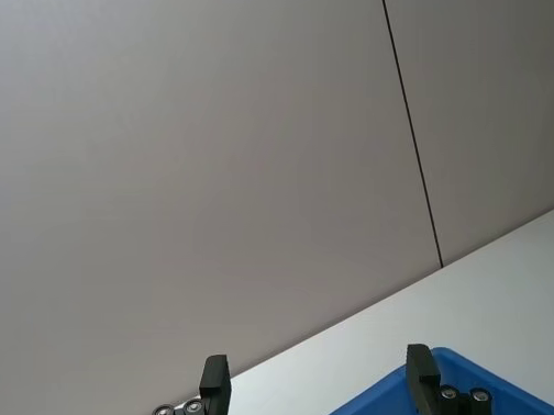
1. Camera distance of the point at <113, 199>? Answer in a sentence.
Seen from the camera, the point at <113, 199> lies at a depth of 49.5 cm.
2. How far would I have to move to get from the point at <147, 385> to the point at <372, 243> in a straight line? Reply in plain English.
Straight-line distance, the point at <147, 385> to the point at <372, 243>: 35.3 cm.
3. Tell me if the point at <535, 332> is nearer to the camera than 76 cm.
yes
4. For this photo, is the point at <413, 13> or the point at <153, 161> closer to the camera? Answer in a sentence.
Of the point at <413, 13> and the point at <153, 161>, the shallower in depth is the point at <153, 161>.
